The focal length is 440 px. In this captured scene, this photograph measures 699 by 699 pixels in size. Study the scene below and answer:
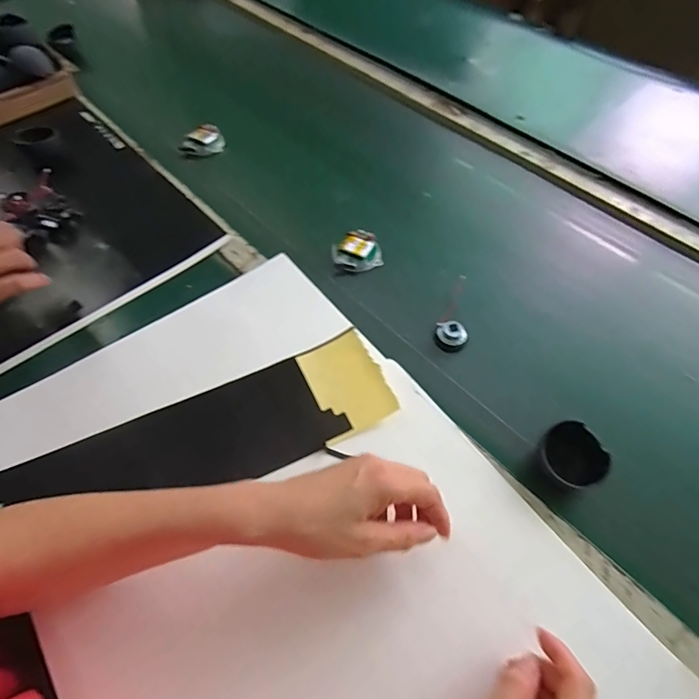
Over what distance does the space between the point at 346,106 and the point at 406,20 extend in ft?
1.176

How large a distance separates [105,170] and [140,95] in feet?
2.253

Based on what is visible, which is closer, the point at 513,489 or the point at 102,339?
the point at 513,489

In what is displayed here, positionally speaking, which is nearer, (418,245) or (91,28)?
(418,245)

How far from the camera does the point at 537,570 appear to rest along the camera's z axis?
1.179ft

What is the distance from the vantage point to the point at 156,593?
13.92 inches

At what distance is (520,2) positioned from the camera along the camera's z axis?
212.5 cm

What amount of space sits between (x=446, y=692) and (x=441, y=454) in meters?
0.179

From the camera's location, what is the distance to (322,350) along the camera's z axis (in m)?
0.482

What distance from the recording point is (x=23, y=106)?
0.732 metres

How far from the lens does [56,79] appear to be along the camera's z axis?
0.747m

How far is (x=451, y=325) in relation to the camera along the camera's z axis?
0.497 m

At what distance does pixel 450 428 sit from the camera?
434mm

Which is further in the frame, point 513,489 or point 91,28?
point 91,28

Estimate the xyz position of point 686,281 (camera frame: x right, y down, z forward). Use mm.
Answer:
(412, -83, 544)

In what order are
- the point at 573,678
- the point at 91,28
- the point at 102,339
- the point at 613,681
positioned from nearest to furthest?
the point at 573,678 < the point at 613,681 < the point at 102,339 < the point at 91,28

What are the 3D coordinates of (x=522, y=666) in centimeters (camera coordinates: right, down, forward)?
(12.1, 22.2, 31.1)

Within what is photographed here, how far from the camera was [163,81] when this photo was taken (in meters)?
1.193

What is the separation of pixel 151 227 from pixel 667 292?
0.656 meters

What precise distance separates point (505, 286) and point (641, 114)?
1.516 ft

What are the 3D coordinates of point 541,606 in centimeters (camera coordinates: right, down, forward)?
(14.8, 19.8, 34.2)

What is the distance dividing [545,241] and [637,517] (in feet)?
1.130

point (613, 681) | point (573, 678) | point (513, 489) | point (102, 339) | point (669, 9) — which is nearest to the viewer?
point (573, 678)
